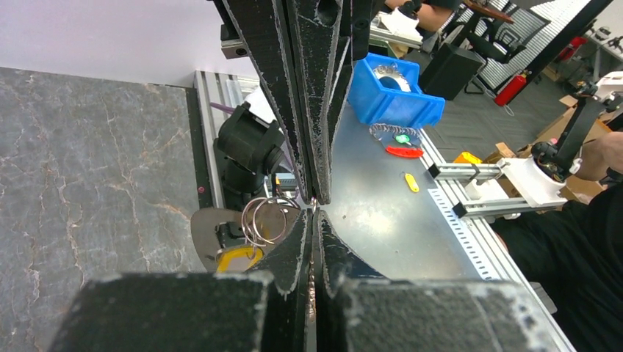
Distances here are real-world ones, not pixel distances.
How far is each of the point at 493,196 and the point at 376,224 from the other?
15.92 inches

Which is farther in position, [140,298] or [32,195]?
[32,195]

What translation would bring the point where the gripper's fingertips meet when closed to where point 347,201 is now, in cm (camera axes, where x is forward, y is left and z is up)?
(45.1, -6.1, -2.8)

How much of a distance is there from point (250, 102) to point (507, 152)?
242.9 cm

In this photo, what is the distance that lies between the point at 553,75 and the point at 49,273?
589.9cm

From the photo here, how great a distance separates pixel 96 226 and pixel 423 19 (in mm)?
1271

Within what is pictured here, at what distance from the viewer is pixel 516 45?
348.6 cm

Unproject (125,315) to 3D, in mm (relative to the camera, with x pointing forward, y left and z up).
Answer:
(31, 19, -14)

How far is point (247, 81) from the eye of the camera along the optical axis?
72.7 centimetres

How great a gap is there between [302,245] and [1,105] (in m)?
0.594

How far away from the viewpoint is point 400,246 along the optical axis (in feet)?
1.893

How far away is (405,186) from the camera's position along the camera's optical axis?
2.281 ft

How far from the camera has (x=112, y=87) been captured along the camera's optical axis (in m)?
0.564

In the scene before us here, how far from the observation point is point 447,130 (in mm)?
2771

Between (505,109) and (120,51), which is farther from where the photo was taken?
(505,109)

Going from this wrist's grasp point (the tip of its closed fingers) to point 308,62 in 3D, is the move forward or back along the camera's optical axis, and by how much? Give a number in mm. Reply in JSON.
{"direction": "back", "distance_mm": 32}

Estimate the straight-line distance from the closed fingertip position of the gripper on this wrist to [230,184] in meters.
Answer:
0.368

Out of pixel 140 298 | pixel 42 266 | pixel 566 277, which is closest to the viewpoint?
pixel 140 298

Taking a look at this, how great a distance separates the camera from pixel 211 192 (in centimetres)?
50.3

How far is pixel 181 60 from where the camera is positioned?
0.646 metres

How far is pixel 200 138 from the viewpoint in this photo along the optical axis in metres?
0.567

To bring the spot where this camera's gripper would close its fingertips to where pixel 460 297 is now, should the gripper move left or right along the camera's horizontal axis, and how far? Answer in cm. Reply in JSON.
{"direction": "right", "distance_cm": 1.6}

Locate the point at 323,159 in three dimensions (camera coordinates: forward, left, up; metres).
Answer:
(0.136, -0.003, 0.007)

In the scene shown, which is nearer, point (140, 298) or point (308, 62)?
point (140, 298)

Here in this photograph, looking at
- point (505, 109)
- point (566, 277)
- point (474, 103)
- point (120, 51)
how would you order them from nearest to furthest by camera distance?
point (120, 51) → point (566, 277) → point (474, 103) → point (505, 109)

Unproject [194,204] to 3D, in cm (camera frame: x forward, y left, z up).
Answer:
(47.6, 18.4, -4.3)

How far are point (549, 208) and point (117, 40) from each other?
1134 millimetres
